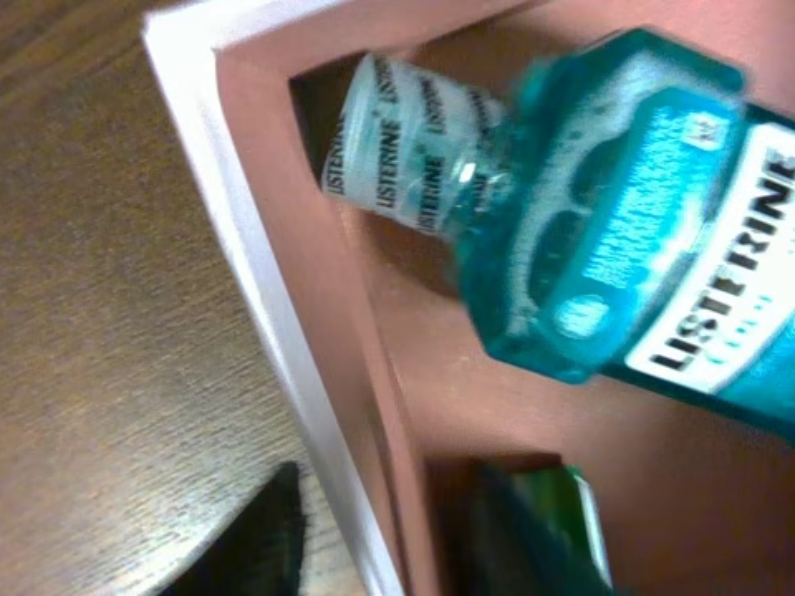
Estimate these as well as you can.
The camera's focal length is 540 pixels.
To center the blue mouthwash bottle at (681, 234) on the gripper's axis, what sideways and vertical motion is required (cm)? right by 4.6 cm, up by 4.4 cm
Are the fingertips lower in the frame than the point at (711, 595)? no
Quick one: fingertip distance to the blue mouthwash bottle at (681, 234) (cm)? about 6.5 cm
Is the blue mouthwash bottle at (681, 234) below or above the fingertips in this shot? above
